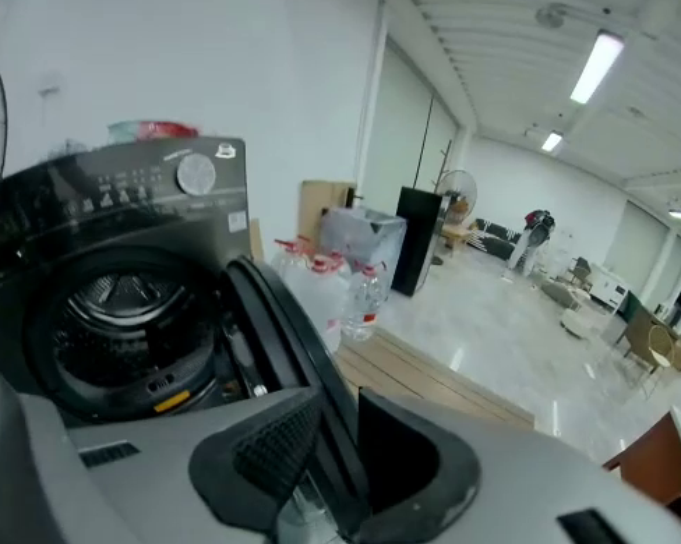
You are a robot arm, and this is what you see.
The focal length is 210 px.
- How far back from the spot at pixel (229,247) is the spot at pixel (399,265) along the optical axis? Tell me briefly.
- 1.66 metres.
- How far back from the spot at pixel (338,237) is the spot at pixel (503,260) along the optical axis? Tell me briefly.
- 2.69 metres.
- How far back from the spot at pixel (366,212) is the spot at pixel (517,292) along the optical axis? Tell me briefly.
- 0.91 metres.
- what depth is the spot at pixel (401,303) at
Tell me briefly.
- Approximately 1.99 metres.
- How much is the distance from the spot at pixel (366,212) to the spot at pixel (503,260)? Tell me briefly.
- Looks like 4.28 metres.
